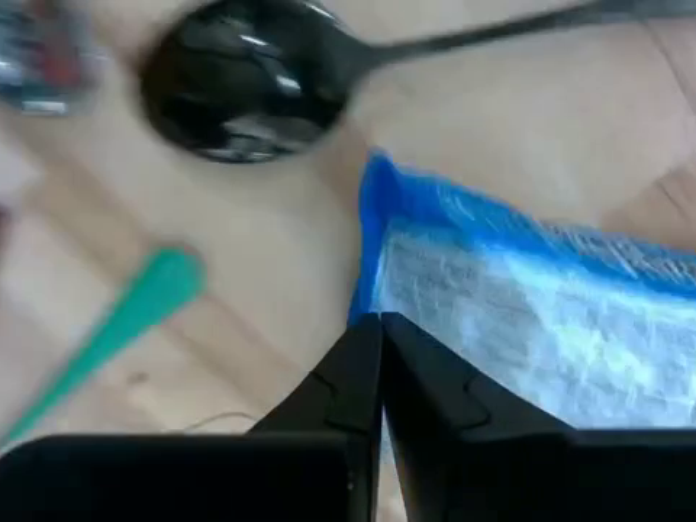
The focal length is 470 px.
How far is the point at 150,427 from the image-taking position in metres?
0.187

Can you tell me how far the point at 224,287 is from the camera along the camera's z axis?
0.166 meters

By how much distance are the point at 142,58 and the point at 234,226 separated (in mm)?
57

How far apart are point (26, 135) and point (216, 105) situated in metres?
0.066

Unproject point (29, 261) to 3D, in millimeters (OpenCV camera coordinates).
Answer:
(-110, 0, 161)

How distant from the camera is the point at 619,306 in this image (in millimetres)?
128

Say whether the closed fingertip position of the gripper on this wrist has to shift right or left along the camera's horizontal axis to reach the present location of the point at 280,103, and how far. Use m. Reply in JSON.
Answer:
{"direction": "left", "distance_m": 0.028}

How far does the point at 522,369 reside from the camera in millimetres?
130

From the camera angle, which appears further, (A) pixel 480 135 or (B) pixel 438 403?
(A) pixel 480 135

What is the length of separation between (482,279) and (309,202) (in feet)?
0.201

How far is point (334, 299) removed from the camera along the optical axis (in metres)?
0.168

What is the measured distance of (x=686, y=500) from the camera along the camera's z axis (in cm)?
3.6

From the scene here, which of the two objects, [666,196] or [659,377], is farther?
[666,196]

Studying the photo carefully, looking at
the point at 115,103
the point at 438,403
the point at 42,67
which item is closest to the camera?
the point at 438,403

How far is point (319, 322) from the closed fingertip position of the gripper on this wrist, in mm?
65

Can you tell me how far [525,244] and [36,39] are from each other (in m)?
0.136

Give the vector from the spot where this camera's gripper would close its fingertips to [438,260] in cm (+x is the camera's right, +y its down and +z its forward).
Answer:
(1.5, -1.8, 1.9)

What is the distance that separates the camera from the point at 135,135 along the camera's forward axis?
0.146 metres

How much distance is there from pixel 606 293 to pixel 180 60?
0.133m

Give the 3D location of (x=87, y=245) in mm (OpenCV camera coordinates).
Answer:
(-89, -5, 160)

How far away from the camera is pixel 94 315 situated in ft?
0.555

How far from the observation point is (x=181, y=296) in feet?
0.543

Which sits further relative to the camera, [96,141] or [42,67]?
[96,141]

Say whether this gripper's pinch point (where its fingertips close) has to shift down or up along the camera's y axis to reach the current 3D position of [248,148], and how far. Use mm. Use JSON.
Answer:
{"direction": "up", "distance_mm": 50}

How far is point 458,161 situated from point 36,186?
0.137 m

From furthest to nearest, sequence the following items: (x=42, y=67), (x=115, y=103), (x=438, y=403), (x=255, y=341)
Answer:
(x=255, y=341) → (x=115, y=103) → (x=42, y=67) → (x=438, y=403)

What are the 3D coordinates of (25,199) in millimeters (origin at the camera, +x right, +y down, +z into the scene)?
(-106, -20, 153)
